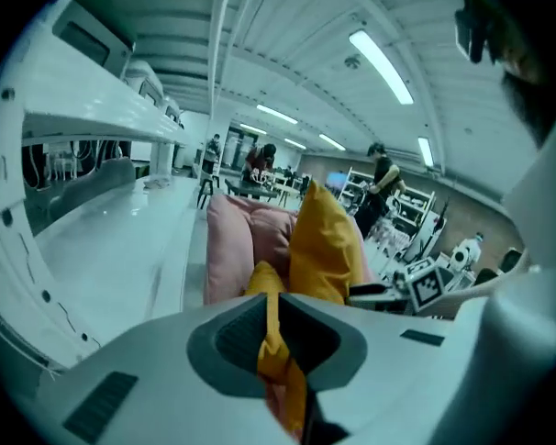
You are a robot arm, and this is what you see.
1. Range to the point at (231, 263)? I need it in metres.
about 0.28 m
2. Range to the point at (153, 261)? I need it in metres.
about 0.32 m
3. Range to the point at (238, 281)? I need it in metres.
about 0.28 m
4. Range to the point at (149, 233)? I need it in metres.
about 0.41 m
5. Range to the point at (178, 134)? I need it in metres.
about 0.33 m
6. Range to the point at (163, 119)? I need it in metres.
about 0.20 m
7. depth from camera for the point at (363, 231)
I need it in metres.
about 1.79 m
